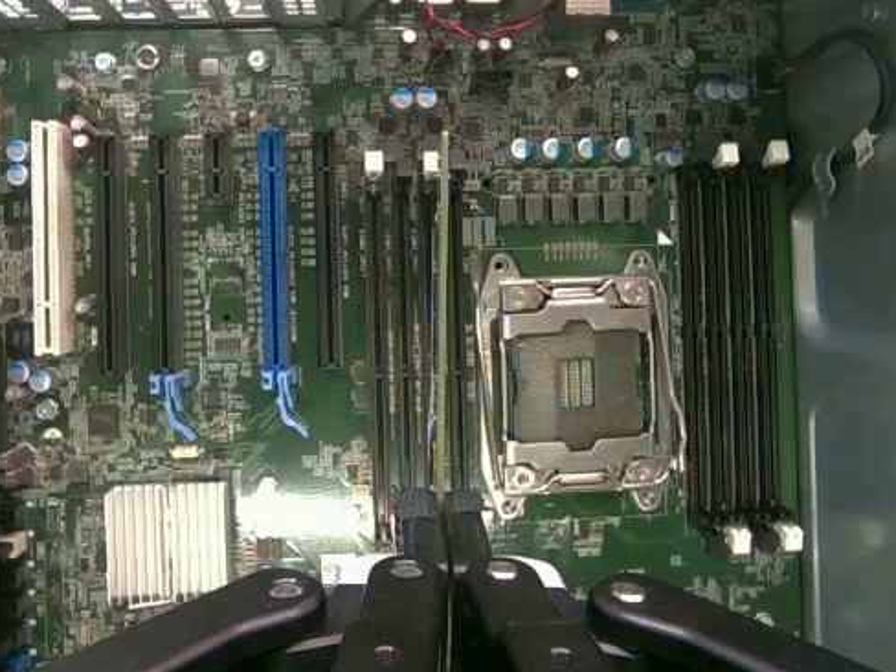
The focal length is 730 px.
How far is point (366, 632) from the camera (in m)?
0.088
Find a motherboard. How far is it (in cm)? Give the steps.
Location: (313, 276)
Endpoints: (6, 342), (790, 301)
Size in the image = √((790 − 6)² + (342 − 301)²) = 785 px
Real size ≈ 30.8 cm
Depth = focal length × real size / size in the image = 730 × 30.8 / 785 = 28.6 cm
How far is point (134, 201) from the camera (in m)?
0.278
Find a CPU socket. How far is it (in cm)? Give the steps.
Location: (577, 404)
Endpoints: (572, 278), (585, 491)
Size in the image = √((585 − 572)² + (491 − 278)²) = 213 px
Real size ≈ 8.3 cm
Depth = focal length × real size / size in the image = 730 × 8.3 / 213 = 28.4 cm
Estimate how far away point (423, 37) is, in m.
0.286
